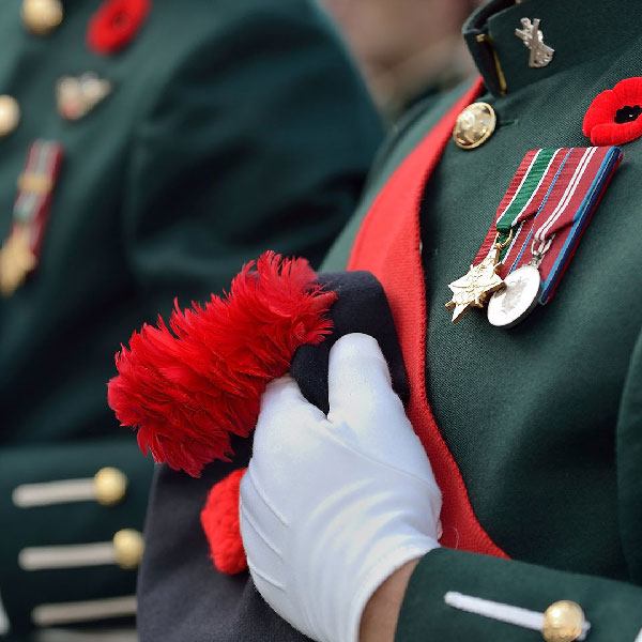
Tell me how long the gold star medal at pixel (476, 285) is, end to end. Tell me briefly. close to 4.5 cm
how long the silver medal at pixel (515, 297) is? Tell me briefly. Probably 3.4 cm.
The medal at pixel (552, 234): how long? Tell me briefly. 10.0 cm end to end.
